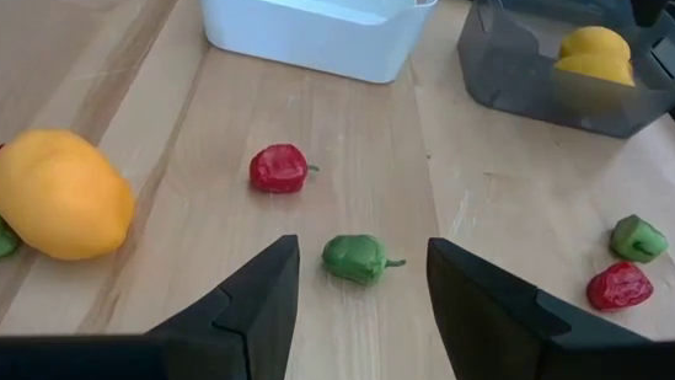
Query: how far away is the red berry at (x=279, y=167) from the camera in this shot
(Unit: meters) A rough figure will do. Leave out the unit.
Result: 0.26
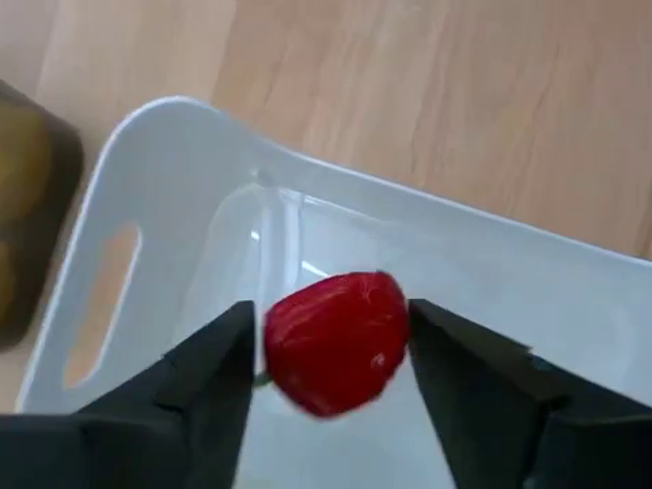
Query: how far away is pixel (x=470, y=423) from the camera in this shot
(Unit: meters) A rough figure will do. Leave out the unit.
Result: 0.08
